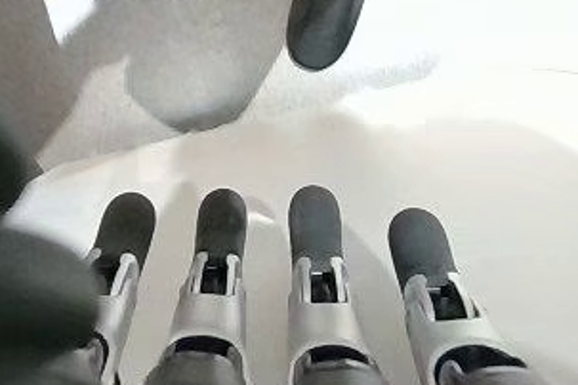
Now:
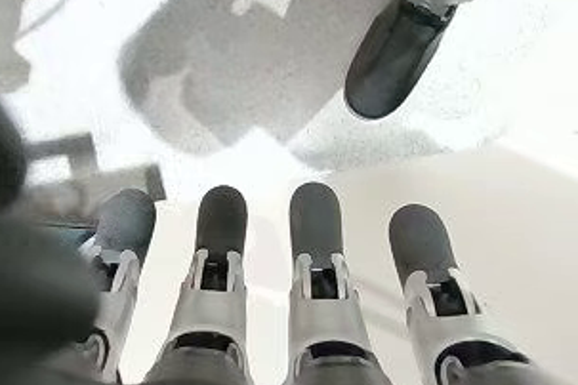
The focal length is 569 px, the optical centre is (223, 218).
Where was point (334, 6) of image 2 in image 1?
out of view
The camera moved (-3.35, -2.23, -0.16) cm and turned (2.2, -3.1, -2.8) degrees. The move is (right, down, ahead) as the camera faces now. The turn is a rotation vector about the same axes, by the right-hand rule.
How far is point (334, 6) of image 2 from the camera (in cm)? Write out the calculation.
Same point in image 1: out of view, so can't triangulate
Depth ~ 55.9 cm
